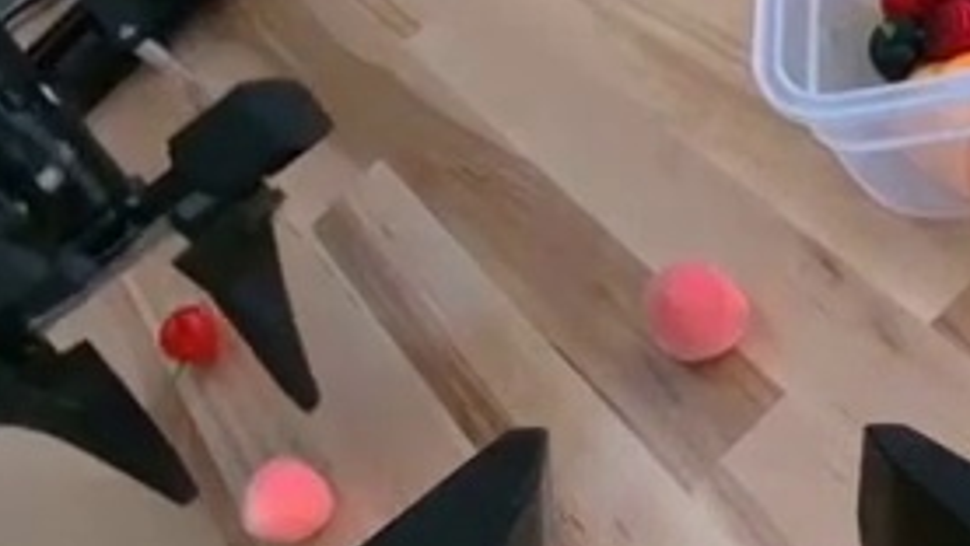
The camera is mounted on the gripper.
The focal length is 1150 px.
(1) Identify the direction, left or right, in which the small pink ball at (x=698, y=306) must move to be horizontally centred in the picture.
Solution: Left
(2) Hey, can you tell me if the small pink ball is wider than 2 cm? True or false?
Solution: True
